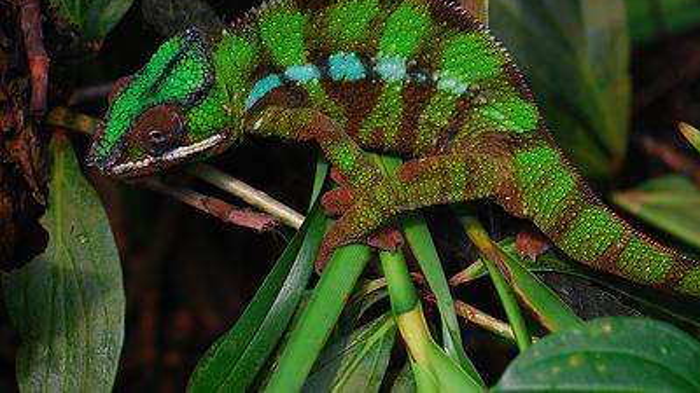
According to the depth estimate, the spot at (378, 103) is 68.4 centimeters from the camera.
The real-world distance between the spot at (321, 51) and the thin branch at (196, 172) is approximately 6.8 centimeters.
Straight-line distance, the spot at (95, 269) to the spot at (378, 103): 12.8 centimeters.
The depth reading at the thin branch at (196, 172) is 67.6 centimeters.
